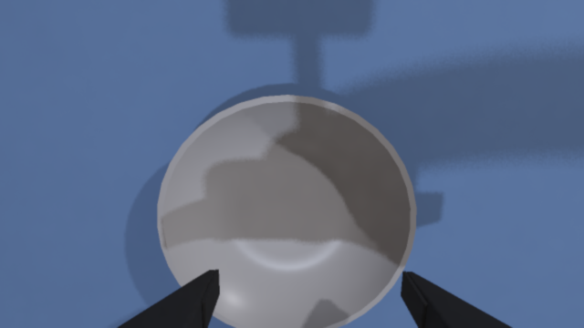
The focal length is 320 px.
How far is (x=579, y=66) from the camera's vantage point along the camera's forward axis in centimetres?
17.0

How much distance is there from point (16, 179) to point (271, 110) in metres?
0.153

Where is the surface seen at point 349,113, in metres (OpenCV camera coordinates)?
(0.027, -0.024, 0.149)

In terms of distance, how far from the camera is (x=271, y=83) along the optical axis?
0.560ft

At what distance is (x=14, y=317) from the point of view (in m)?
0.201

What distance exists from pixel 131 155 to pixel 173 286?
0.277 feet

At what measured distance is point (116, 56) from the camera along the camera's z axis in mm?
167

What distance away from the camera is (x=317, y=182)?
0.586 feet

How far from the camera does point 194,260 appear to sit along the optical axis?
175mm

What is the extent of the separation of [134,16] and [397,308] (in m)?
0.225

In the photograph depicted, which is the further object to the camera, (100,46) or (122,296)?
(122,296)

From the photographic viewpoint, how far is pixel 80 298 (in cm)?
19.8

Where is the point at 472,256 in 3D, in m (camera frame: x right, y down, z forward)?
(0.109, 0.056, 0.194)

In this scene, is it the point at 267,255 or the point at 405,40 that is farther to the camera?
the point at 267,255

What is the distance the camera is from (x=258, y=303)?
7.19 inches

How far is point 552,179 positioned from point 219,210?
19.1cm
